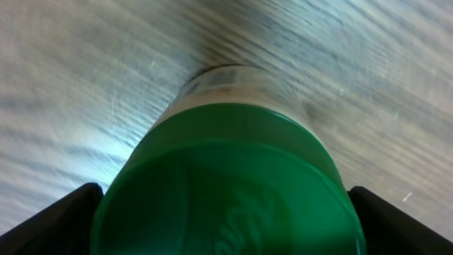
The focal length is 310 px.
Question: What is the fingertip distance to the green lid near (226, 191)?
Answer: I'd put it at 3.2 cm.

